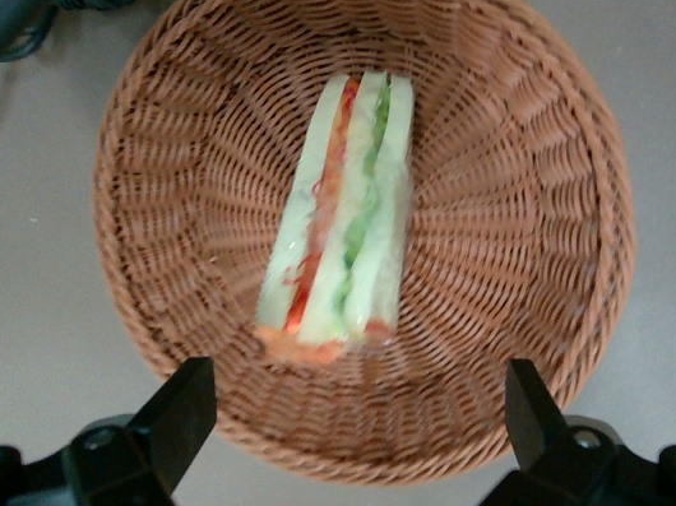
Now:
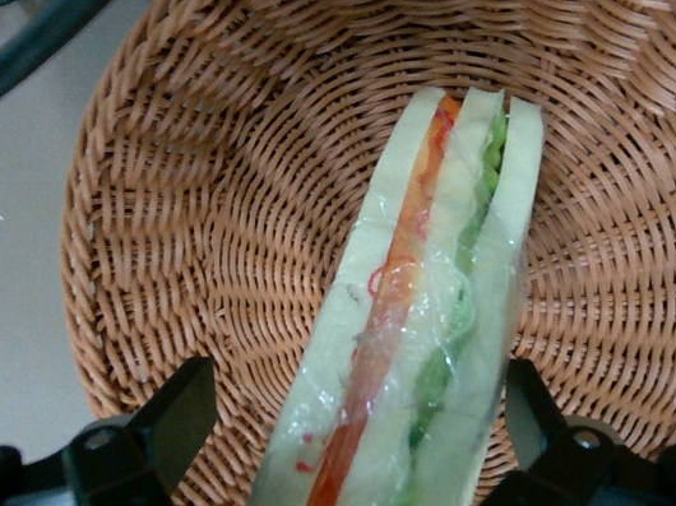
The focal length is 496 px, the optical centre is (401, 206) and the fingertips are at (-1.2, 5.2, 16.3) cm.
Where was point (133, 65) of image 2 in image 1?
[132, 84]
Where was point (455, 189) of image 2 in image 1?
[360, 132]
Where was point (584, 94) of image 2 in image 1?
[434, 67]
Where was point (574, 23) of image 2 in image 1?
[416, 22]
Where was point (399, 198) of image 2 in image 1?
[326, 142]
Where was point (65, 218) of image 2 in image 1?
[95, 197]
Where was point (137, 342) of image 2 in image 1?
[154, 284]
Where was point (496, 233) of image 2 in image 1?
[387, 154]
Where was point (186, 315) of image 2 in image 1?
[187, 264]
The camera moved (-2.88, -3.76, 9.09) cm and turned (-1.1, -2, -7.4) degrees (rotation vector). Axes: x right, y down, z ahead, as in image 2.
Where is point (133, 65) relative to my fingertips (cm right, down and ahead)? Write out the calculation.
In image 1: (132, 84)
Lens distortion: small
Without the rotation = (132, 84) rotated by (1.1, 2, 7.4) degrees = (171, 44)
Disparity in x = 171 - 133 = 38 px
Pixels from centre = 171 - 401 = -230 px
Depth = (focal length * move right - pixels from centre * move ahead) / disparity = (496 * (-2.88) - (-230) * 9.09) / 38 = (-1428.48 - (-2090.7)) / 38 = 662.22 / 38 = 17.4 cm
Right of the camera = (x - centre x) * depth / focal length = (133 - 401) * 17.4 / 496 = -9.4 cm
Down from the camera = (y - centre y) * depth / focal length = (65 - 206) * 17.4 / 496 = -4.9 cm
Offset = (right, down, depth) - fingertips = (-9.4, -4.9, 17.4) - (-1.2, 5.2, 16.3) = (-8.2, -10.1, 1.1) cm
If I closed now, would that point be between the fingertips? no
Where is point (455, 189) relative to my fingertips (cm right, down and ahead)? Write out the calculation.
In image 1: (360, 132)
Lens distortion: small
Without the rotation = (360, 132) rotated by (1.1, 2, 7.4) degrees = (388, 119)
Disparity in y = 119 - 189 = -70 px
Pixels from centre = 119 - 206 = -87 px
Depth = (focal length * move down - pixels from centre * move ahead) / disparity = (496 * (-3.76) - (-87) * 9.09) / (-70) = (-1864.96 - (-790.83)) / (-70) = -1074.13 / (-70) = 15.3 cm
Right of the camera = (x - centre x) * depth / focal length = (455 - 401) * 15.3 / 496 = 1.7 cm
Down from the camera = (y - centre y) * depth / focal length = (189 - 206) * 15.3 / 496 = -0.5 cm
Offset = (right, down, depth) - fingertips = (1.7, -0.5, 15.3) - (-1.2, 5.2, 16.3) = (2.9, -5.7, -1.0) cm
If I closed now, would that point be between the fingertips? no
